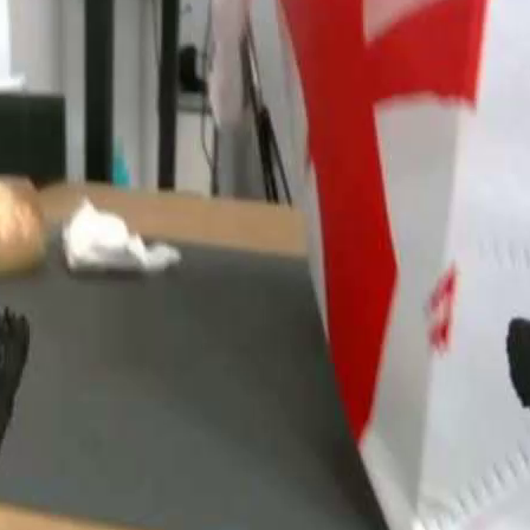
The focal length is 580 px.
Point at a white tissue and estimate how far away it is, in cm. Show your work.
Location: (101, 241)
Edges: (66, 227), (148, 272)
Span in pixels = √((148 - 66)² + (272 - 227)²) = 94 px
Actual span ≈ 8.1 cm
Distance from the camera = focal length × actual span / span in pixels = 580 × 8.1 / 94 = 50.0 cm
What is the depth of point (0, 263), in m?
0.47
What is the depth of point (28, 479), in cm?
25.7
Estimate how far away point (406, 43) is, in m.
0.20
